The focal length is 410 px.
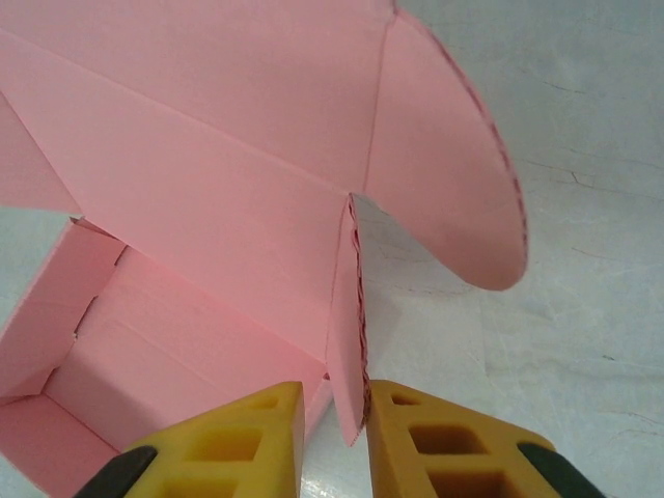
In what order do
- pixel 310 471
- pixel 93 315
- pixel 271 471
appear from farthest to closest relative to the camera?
pixel 93 315, pixel 310 471, pixel 271 471

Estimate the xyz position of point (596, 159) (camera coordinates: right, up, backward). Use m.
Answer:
(0.117, 0.040, -0.176)

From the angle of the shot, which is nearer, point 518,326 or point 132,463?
point 132,463

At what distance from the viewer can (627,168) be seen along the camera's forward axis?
0.566 feet

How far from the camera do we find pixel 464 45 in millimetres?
191

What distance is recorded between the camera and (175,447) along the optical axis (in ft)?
0.210

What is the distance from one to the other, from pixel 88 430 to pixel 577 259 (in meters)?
0.268

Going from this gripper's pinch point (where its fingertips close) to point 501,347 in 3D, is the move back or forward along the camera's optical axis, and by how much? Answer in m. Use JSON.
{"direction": "forward", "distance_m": 0.092}

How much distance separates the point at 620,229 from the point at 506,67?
8.8 centimetres

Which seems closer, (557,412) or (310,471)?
(557,412)

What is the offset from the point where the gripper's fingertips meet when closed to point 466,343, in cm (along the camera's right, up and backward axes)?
(6.3, -0.8, -9.6)

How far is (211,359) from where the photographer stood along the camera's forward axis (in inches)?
8.53

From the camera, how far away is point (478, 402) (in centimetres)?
18.7

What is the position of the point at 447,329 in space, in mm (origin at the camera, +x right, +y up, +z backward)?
(57, -37, -191)

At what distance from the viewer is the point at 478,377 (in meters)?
0.187

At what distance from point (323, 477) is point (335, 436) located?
23 millimetres

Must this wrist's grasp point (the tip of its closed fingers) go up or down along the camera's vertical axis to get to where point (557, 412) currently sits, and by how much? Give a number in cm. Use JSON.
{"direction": "down", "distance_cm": 3.6}

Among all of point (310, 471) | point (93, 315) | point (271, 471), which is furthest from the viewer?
point (93, 315)

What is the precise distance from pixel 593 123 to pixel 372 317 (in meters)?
0.131

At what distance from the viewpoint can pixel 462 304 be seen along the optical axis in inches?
7.47

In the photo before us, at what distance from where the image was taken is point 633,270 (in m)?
0.171

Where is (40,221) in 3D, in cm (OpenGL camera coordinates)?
(-18.3, 1.9, -25.8)

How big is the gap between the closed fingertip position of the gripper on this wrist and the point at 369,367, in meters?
0.112

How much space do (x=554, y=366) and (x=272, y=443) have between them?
0.160 metres

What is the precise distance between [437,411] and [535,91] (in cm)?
16.6

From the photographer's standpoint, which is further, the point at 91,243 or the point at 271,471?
the point at 91,243

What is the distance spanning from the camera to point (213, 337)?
0.217 metres
